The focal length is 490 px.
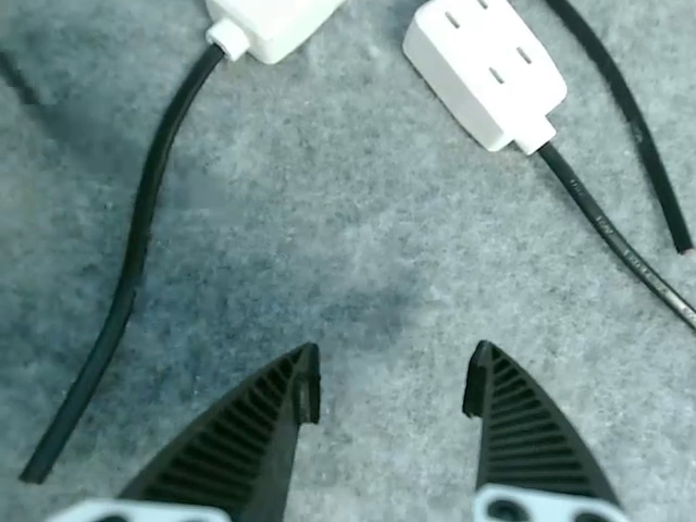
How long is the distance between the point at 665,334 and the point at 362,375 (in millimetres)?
98

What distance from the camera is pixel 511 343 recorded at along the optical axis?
150 millimetres

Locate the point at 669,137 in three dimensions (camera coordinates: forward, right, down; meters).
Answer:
(0.170, 0.107, -0.043)

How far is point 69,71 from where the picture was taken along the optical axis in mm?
150

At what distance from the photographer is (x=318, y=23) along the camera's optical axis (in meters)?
0.159

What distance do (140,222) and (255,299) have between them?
0.040m

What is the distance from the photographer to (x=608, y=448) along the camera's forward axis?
0.148m

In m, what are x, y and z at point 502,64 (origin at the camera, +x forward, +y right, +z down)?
(0.149, 0.043, -0.060)

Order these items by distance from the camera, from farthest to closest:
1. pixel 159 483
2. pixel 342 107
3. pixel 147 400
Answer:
pixel 342 107, pixel 147 400, pixel 159 483

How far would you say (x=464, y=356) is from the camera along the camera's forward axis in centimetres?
14.8

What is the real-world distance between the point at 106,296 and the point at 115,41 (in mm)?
80

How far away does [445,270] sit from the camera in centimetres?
15.2

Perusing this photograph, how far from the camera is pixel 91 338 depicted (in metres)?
0.139

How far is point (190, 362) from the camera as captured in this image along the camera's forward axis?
140 millimetres

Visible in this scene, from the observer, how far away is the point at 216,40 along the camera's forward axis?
5.85 inches

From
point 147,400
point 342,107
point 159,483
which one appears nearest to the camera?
point 159,483

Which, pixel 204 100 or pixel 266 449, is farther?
pixel 204 100

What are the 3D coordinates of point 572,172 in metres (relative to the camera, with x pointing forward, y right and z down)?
(0.157, 0.068, -0.028)

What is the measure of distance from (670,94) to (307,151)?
0.428 ft

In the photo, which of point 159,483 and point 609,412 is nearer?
point 159,483

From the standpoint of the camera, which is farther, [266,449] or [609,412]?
[609,412]

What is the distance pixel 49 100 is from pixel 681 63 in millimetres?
213

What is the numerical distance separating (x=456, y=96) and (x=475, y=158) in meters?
0.021
